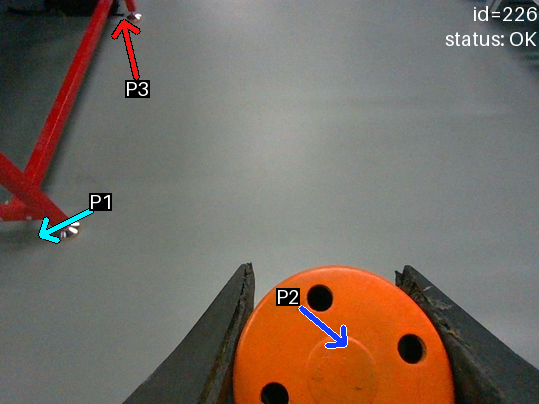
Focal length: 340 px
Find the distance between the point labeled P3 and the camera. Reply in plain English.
75.2 in from the camera.
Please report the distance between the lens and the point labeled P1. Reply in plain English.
About 44.0 in.
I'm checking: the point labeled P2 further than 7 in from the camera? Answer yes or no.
No.
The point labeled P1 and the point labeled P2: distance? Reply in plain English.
Estimated: 51.7 in.
